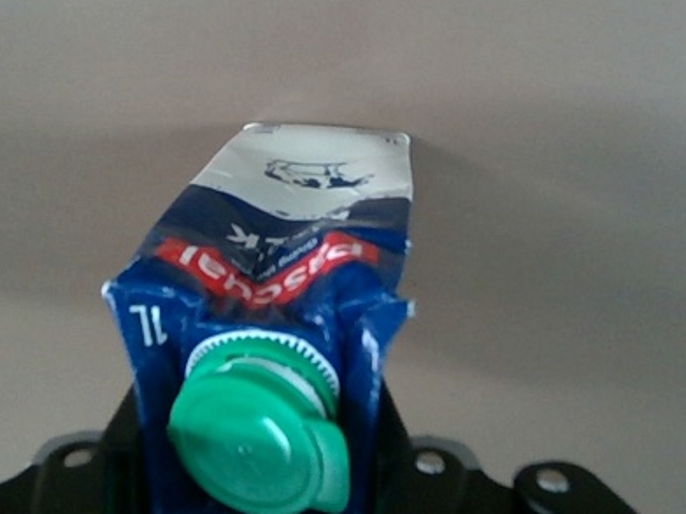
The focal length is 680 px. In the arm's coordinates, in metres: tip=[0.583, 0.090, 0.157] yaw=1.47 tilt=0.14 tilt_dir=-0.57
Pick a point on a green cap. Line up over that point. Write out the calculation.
Green cap: at (260, 442)
Spot straight below the gripper: (268, 405)
Gap right in the picture ≈ 0.003 m
Gap up in the picture ≈ 0.017 m (measured parallel to the ground, though from here the point appears below the landing spot)
Picture right, in the arm's axes = (cos(yaw), sin(yaw)) = (cos(1.47), sin(1.47)) = (0.101, 0.995)
Picture up, in the arm's axes = (-sin(yaw), cos(yaw)) = (-0.995, 0.101)
Move = gap right × picture right + gap up × picture up = 0.003 × (0.101, 0.995) + 0.017 × (-0.995, 0.101) = (-0.017, 0.005) m
Target = tip + move = (0.583, 0.090) + (-0.017, 0.005) = (0.566, 0.095) m
Length of the move = √((-0.017)² + 0.005²) = 0.018 m
Lined up before moving (within 0.02 m)? 0.018 < 0.02, so yes
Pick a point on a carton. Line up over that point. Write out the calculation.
Carton: at (276, 316)
Spot straight below the gripper: (268, 405)
Gap right in the picture ≈ 0.005 m
Gap up in the picture ≈ 0.033 m
Picture right, in the arm's axes = (cos(yaw), sin(yaw)) = (cos(1.47), sin(1.47)) = (0.101, 0.995)
Picture up, in the arm's axes = (-sin(yaw), cos(yaw)) = (-0.995, 0.101)
Move = gap right × picture right + gap up × picture up = 0.005 × (0.101, 0.995) + 0.033 × (-0.995, 0.101) = (-0.032, 0.008) m
Target = tip + move = (0.583, 0.090) + (-0.032, 0.008) = (0.551, 0.098) m
Length of the move = √((-0.032)² + 0.008²) = 0.033 m
Lined up before moving (within 0.02 m)? 0.033 ≥ 0.02, so no
